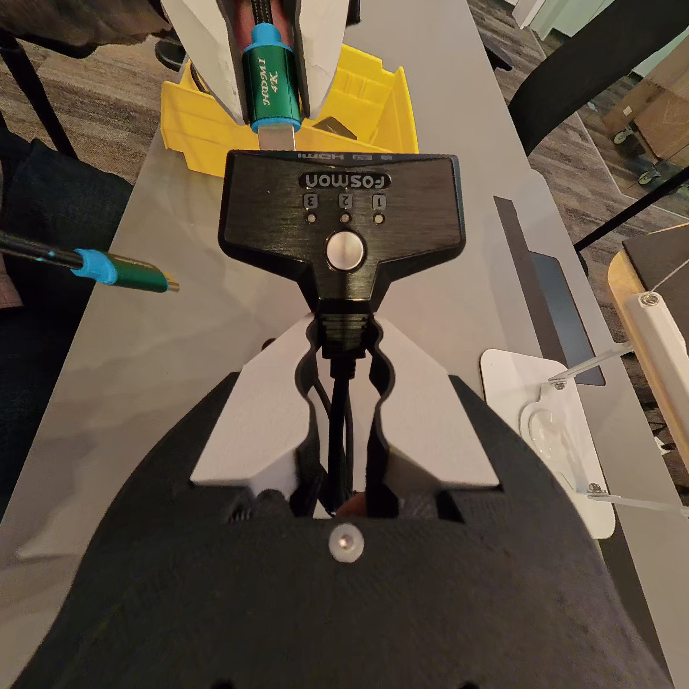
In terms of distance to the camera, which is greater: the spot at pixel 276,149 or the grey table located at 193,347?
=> the grey table located at 193,347
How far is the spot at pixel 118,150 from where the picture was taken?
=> 1172 millimeters
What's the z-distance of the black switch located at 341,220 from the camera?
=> 113 millimeters
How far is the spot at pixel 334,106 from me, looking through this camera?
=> 471 millimeters
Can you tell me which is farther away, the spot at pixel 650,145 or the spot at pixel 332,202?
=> the spot at pixel 650,145
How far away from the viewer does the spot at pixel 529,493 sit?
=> 61 millimeters
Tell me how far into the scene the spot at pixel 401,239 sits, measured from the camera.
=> 115 millimeters
